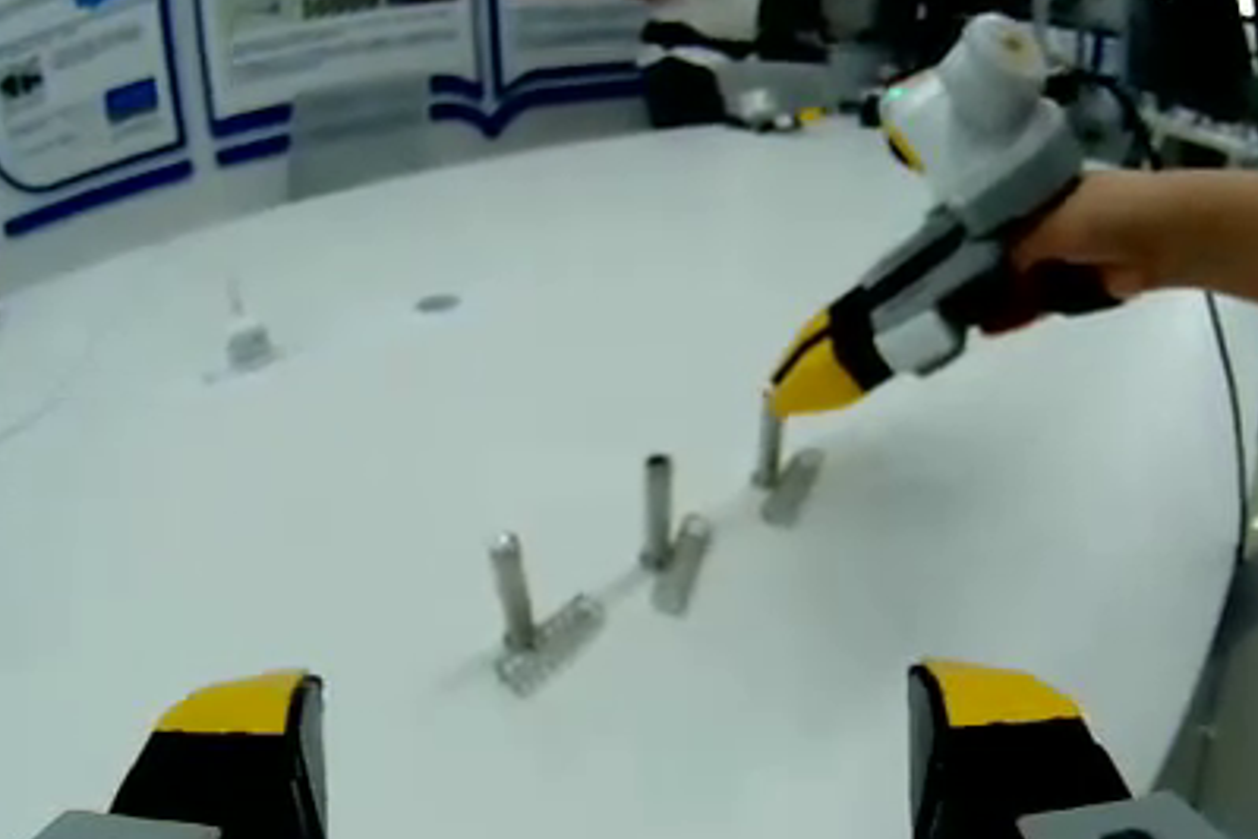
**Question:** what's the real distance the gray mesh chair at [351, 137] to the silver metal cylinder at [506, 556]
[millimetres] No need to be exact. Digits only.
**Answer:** 1741

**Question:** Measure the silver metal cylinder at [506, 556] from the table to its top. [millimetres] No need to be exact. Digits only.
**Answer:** 58

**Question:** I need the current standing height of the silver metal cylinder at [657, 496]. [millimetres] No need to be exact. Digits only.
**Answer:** 56

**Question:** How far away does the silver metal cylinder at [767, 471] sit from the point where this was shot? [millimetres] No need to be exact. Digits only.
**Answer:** 343

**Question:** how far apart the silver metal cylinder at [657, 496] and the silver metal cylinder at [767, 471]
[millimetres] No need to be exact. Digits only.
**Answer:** 90

